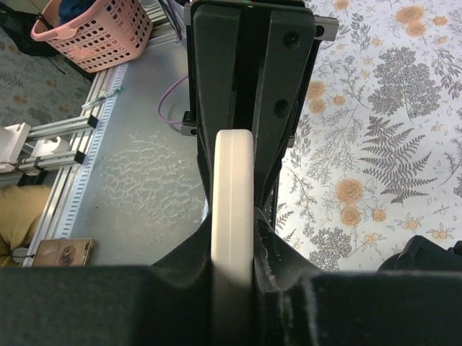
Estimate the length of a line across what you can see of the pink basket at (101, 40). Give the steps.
Actual size ≈ 30.6 cm
Edges: (31, 36), (149, 36)
Apparent size = 149 - 31 = 118 px
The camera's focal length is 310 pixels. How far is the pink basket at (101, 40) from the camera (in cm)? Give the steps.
Depth = focal length * actual size / apparent size = 310 * 30.6 / 118 = 80.4 cm
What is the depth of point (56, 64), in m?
2.152
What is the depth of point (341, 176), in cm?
49.6
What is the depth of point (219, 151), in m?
0.097
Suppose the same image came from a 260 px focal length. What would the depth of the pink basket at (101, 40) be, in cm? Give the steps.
Depth = focal length * actual size / apparent size = 260 * 30.6 / 118 = 67.4 cm
